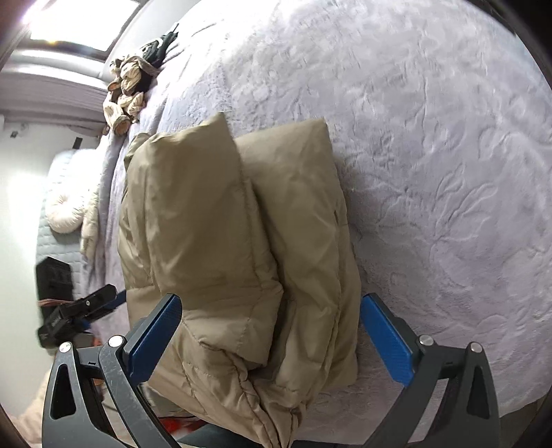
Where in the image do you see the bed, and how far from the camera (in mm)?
[431, 155], 130 mm

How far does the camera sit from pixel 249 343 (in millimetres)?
124

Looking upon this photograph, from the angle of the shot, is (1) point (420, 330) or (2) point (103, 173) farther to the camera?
(2) point (103, 173)

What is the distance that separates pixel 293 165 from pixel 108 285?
23.4 centimetres

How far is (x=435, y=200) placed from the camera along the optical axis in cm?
13.0

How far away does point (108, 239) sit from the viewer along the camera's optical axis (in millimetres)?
764

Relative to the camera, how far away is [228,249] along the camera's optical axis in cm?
14.1

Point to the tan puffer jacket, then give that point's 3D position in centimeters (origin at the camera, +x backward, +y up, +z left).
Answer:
(238,241), at (-14.2, -0.4, 2.1)

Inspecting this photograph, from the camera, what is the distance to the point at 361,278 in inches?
6.64

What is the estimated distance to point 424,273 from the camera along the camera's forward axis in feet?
0.44

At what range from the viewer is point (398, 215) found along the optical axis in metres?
0.15

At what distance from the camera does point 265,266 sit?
0.15 metres

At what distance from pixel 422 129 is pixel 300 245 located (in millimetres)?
150

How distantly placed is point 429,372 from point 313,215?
0.352ft

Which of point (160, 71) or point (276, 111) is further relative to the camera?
point (160, 71)

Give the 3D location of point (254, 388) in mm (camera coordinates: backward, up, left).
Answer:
(-119, -105, 10)

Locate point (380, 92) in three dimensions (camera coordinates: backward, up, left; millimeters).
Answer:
(-156, 142, -109)

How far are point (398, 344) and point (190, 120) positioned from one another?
1.536ft

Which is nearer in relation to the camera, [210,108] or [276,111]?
[276,111]
